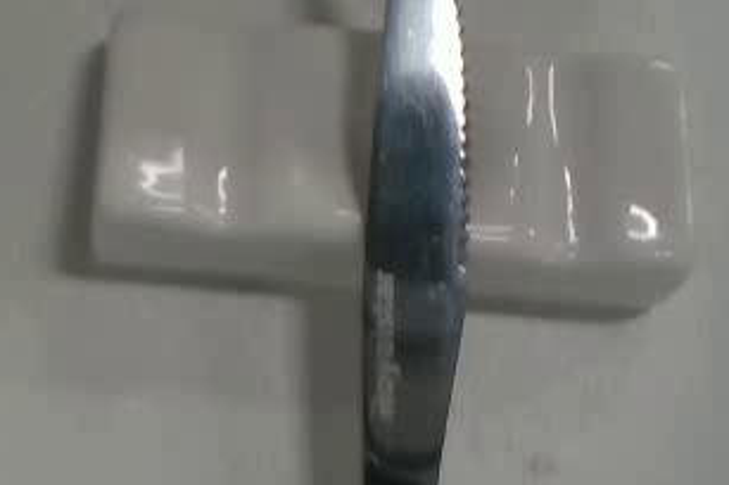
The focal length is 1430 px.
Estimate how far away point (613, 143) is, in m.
0.251
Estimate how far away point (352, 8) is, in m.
0.271
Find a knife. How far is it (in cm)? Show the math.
Position in the image: (416, 200)
Endpoints: (365, 396), (451, 399)
Apparent size = sqrt((451 - 365)**2 + (399 - 396)**2) = 86 px
Actual size ~ 1.4 cm
Distance = focal length * actual size / apparent size = 1430 * 1.4 / 86 = 23.3 cm
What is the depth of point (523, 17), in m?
0.275
